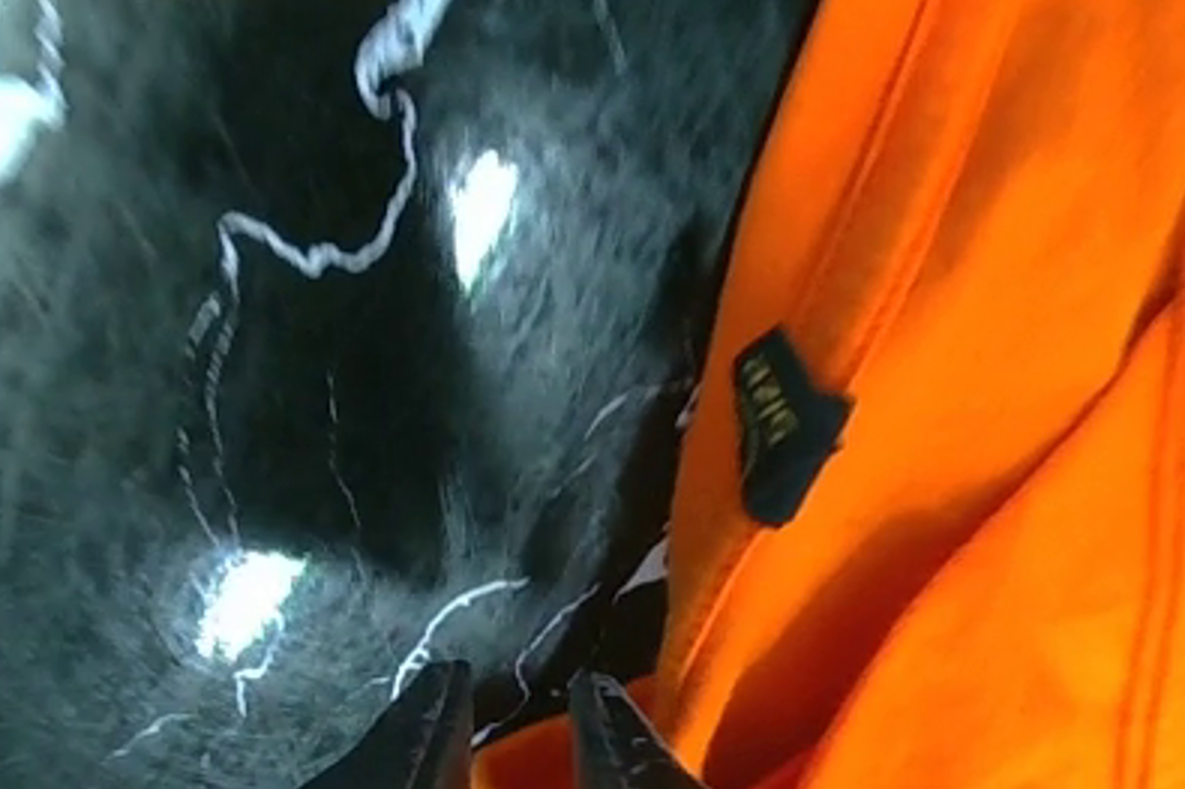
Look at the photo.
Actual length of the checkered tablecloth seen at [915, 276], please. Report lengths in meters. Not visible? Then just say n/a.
n/a
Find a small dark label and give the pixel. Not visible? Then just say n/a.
[787, 415]
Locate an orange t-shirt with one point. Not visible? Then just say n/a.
[1012, 415]
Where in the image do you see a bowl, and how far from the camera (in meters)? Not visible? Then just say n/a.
n/a
